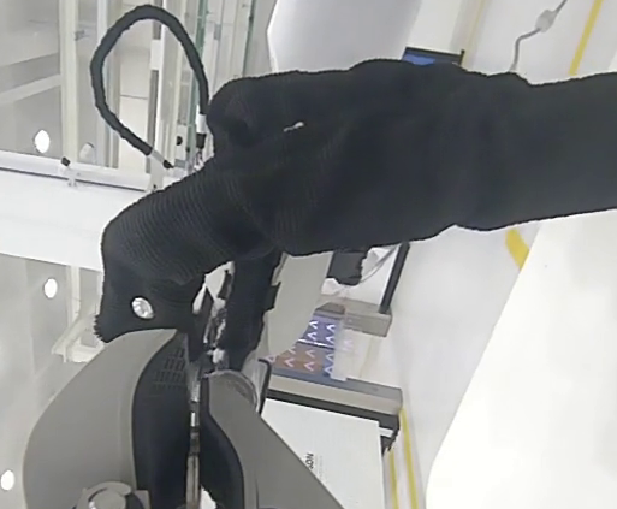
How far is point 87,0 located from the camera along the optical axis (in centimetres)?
503.1

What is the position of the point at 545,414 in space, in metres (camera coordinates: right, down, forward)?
(0.213, 0.144, 0.545)

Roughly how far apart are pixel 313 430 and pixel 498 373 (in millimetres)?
3207

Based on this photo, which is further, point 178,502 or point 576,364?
point 576,364

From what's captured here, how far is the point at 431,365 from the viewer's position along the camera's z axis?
364.2cm

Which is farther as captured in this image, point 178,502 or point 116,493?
point 178,502

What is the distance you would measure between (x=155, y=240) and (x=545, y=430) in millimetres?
484

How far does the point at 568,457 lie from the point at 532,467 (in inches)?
2.43

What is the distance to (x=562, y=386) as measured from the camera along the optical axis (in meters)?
0.534

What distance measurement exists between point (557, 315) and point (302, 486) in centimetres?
53.9

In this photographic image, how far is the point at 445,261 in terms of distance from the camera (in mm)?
3845

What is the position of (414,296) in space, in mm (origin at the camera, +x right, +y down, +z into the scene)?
(759, 314, 4416)

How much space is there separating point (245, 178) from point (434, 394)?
11.315 feet

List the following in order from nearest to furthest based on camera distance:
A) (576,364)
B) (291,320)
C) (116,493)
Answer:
(116,493), (291,320), (576,364)

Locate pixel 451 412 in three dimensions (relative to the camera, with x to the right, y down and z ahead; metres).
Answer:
(0.751, 0.819, 3.096)

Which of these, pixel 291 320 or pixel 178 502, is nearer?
pixel 178 502

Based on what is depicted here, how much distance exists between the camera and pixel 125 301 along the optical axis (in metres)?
0.162

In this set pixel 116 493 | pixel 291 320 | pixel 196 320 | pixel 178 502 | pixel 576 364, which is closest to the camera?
pixel 116 493

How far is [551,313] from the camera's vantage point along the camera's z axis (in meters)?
0.601

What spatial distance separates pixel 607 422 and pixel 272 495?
1.406ft

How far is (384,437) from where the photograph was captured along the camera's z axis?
12.984ft

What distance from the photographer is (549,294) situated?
2.032 ft

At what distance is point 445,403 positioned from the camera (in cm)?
323.7
